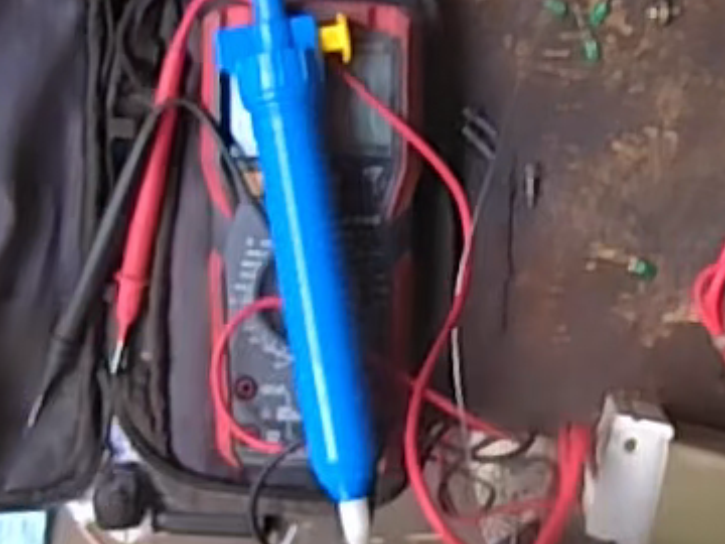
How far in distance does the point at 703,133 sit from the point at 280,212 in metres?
0.18

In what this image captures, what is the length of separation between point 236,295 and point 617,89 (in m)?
0.18

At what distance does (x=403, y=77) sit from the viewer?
448 millimetres

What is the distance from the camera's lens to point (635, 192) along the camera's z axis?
479 mm

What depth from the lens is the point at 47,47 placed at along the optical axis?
468 millimetres

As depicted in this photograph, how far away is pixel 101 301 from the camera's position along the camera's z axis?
497 mm

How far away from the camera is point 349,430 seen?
424 millimetres

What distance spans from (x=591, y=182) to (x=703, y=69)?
0.07m

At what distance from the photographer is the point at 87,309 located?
495 mm

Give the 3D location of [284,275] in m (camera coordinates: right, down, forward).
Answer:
(-0.028, 0.001, 0.430)

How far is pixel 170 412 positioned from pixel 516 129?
189 mm

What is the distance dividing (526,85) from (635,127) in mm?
49

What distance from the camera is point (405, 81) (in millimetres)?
448

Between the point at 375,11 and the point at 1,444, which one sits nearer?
the point at 375,11

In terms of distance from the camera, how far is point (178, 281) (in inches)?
19.43

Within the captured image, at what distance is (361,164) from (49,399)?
0.17 meters

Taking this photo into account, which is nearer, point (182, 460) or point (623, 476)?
point (623, 476)

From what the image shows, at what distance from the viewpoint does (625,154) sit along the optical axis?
0.48 m

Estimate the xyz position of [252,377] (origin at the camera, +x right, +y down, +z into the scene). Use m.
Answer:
(-0.043, 0.042, 0.468)

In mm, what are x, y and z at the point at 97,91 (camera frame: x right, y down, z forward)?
(-110, -75, 479)
